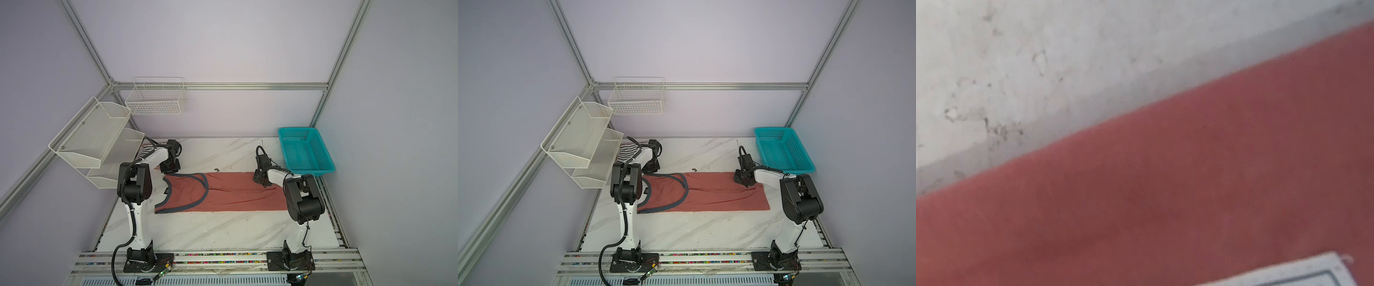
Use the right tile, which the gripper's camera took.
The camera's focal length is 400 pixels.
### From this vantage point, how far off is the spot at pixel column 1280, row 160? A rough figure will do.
96 millimeters

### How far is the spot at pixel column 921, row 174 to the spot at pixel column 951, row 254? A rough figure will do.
21 millimeters

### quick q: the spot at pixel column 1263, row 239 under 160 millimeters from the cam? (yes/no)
Yes

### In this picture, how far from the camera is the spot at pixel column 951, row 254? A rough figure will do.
85 millimeters

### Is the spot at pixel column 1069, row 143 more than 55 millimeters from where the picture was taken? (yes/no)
Yes

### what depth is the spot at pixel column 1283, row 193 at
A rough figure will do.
96 millimeters

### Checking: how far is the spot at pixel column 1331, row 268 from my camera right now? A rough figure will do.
95 millimeters

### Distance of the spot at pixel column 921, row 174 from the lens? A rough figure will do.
91 millimeters

